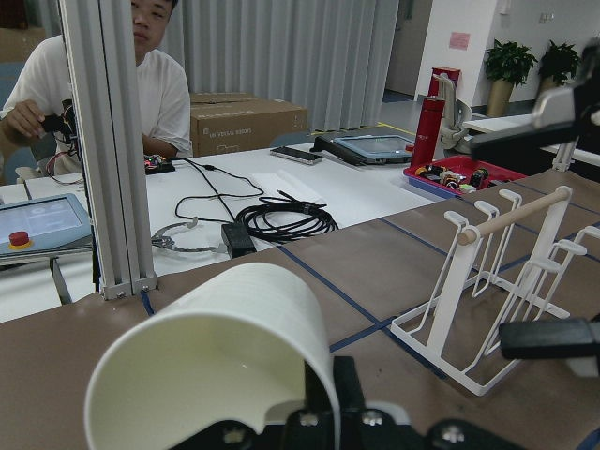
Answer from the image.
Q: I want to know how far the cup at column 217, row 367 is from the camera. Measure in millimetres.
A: 202 mm
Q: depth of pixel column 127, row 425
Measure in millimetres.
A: 160 mm
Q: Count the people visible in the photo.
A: There is one person visible.
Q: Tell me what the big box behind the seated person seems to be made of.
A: It seems to be made of cardboard.
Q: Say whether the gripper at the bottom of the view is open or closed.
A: The gripper is closed on the rim of a cup.
